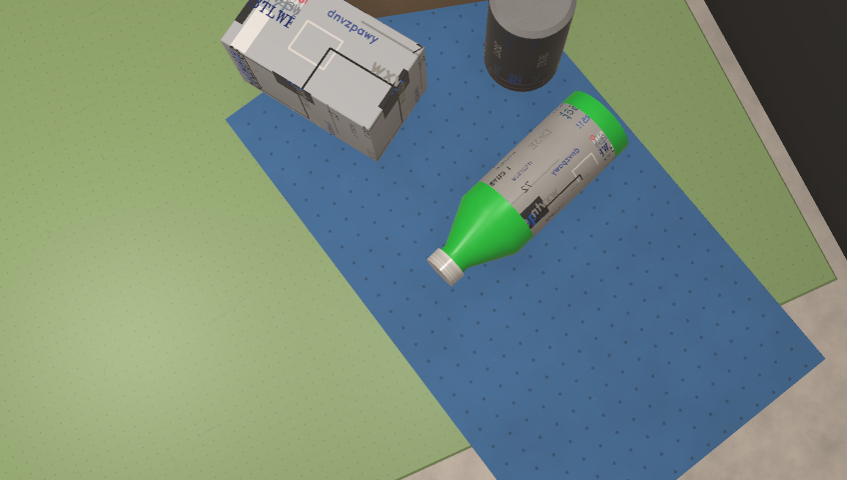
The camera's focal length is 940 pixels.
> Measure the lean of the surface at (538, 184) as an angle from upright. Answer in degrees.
76
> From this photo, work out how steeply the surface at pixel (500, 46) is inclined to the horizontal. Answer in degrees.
90
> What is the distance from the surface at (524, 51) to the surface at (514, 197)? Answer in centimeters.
11
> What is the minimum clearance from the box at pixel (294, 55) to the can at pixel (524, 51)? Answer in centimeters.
5
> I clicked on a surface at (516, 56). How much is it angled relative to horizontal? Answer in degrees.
90
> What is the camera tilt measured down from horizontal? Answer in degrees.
79
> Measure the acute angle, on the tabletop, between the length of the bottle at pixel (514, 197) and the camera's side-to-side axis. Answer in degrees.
44
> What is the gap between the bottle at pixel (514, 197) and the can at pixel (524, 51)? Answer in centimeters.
3
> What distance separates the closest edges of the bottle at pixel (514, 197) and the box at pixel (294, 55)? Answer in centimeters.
8
